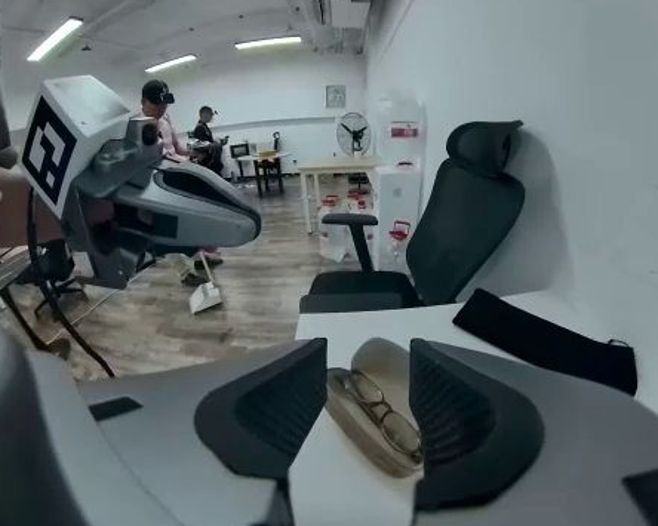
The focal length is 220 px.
**What distance is the surface at x=351, y=92 from the camera at? Tell me briefly.**
It's about 4.05 metres away.

**closer to camera: the surface at x=359, y=159 or the surface at x=255, y=79? Tell me briefly.**
It's the surface at x=359, y=159.

**Quick check: how far is the surface at x=351, y=92 from the surface at x=218, y=329? Tell me briefly.**
4.98 metres or so.

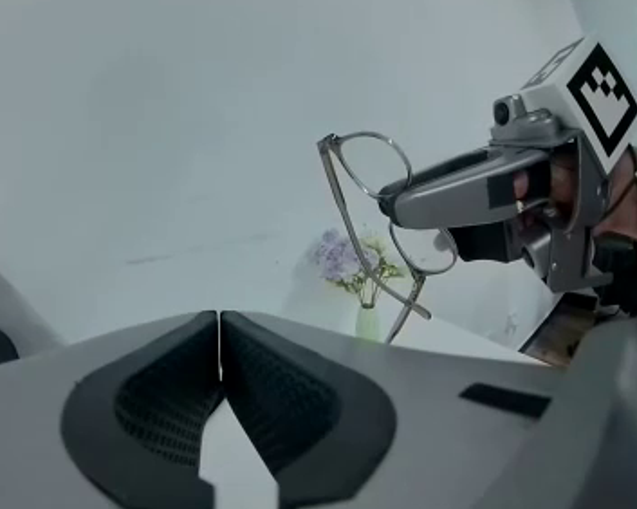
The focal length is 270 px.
**What distance is the surface at x=36, y=226 from the camera at? Tell me briefly.**
It's about 0.34 metres away.

**closer to camera: the surface at x=405, y=4 or the surface at x=56, y=174? Tell me briefly.**
It's the surface at x=56, y=174.

**Quick check: how far is the surface at x=242, y=92 from the surface at x=56, y=174? Tell me briefly.**
0.42 metres or so.

